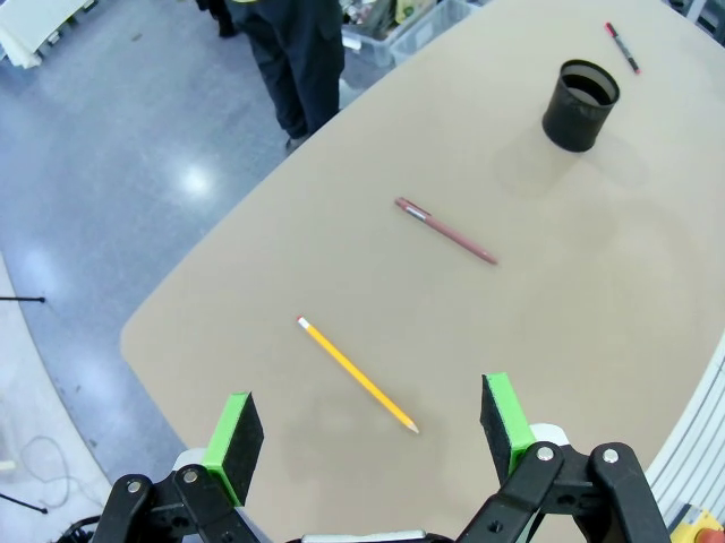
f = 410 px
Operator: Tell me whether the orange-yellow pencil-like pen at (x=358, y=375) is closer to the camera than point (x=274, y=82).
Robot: Yes.
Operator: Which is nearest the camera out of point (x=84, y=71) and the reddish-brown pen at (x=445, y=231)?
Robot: The reddish-brown pen at (x=445, y=231).
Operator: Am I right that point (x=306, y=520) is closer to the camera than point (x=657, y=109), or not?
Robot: Yes.
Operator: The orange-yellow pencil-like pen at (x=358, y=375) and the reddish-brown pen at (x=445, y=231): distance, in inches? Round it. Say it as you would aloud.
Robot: Eight inches.
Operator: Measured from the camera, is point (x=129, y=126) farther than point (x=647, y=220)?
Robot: Yes.
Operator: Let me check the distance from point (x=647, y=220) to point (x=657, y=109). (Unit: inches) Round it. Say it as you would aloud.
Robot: Nine inches.
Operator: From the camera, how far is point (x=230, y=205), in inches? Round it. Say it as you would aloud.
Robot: Sixty-three inches.
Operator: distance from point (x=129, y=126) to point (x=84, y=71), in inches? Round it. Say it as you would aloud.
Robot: Thirty-eight inches.
